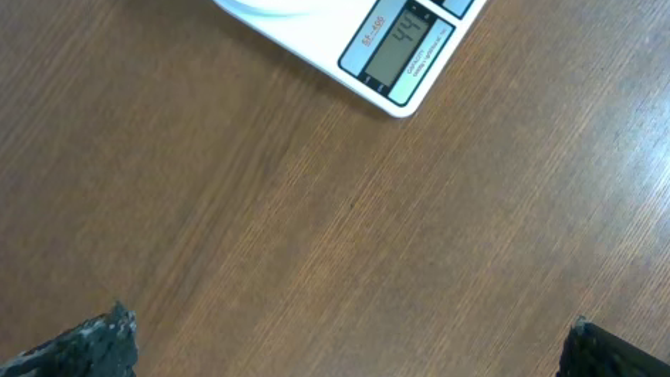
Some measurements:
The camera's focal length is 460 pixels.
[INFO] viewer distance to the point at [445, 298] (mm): 318
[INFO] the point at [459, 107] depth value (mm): 324
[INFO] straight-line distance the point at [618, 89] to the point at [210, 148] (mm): 294
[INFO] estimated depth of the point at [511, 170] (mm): 317
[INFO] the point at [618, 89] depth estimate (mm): 312
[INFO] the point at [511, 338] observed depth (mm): 311
